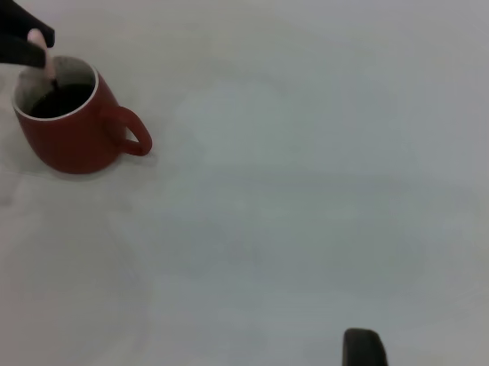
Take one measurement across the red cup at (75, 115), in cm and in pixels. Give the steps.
Real span ≈ 9.2 cm
Endpoints: (26, 137), (115, 99)
Apparent span = √((115 - 26)² + (137 - 99)²) = 97 px
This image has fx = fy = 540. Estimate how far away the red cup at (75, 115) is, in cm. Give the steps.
Depth = focal length · real span / apparent span = 540 · 9.2 / 97 = 51.2 cm
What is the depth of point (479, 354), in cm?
48.1
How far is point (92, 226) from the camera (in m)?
0.543
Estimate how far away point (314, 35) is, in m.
0.669
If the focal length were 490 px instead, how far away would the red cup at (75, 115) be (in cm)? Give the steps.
Depth = focal length · real span / apparent span = 490 · 9.2 / 97 = 46.5 cm
